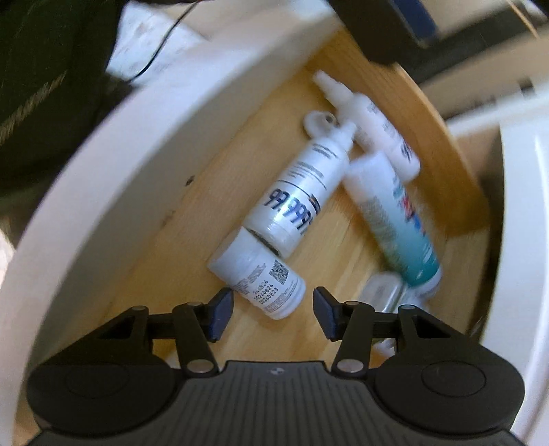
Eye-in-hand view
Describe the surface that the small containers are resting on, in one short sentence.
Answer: They are resting on a light wood-coloured surface with a raised edge.
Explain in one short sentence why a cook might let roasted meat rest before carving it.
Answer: Resting helps the meat hold on to its juices when it is cut.
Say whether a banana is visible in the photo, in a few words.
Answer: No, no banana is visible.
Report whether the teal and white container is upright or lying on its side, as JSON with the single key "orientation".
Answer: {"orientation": "lying on its side"}
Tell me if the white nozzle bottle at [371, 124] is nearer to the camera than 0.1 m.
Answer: no
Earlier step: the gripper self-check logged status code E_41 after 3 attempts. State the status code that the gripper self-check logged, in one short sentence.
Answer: The gripper self-check logged status code E_41.
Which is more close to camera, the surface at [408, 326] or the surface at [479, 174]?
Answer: the surface at [408, 326]
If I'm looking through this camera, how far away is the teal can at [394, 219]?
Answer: 0.214 m
